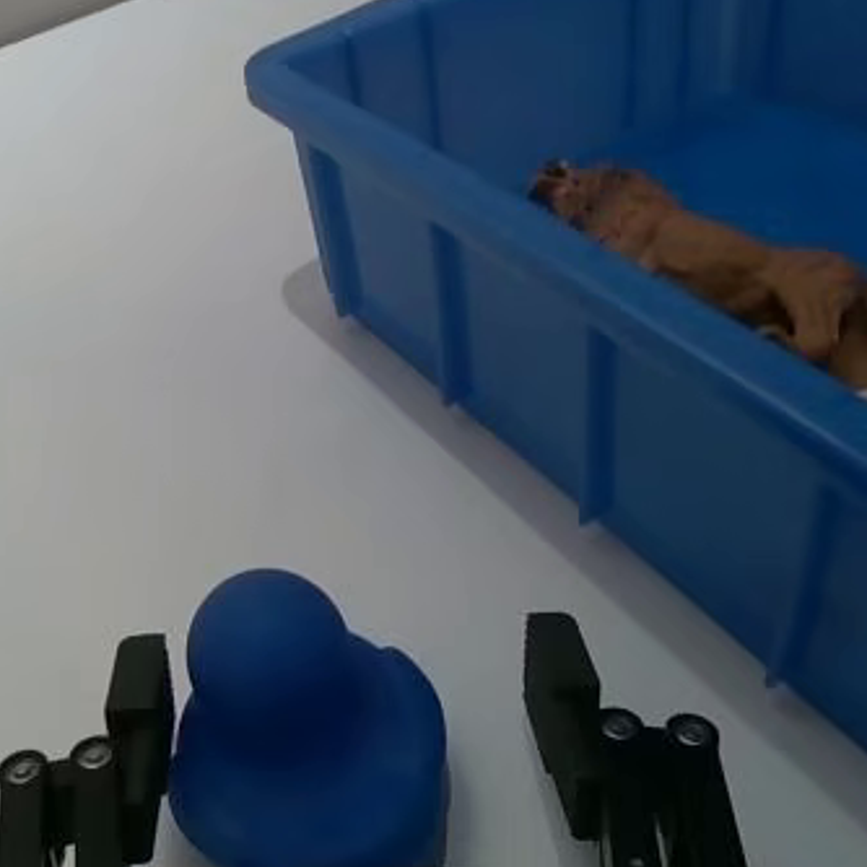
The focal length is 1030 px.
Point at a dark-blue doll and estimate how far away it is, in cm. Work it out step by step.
Location: (302, 733)
Edge pixels: (177, 728), (445, 728)
Size in pixels = 445 - 177 = 268 px
Actual size ≈ 4.2 cm
Distance from the camera = focal length × actual size / size in pixels = 1030 × 4.2 / 268 = 16.1 cm
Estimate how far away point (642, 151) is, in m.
0.302
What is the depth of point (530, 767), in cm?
16.7
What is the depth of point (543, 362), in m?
0.192
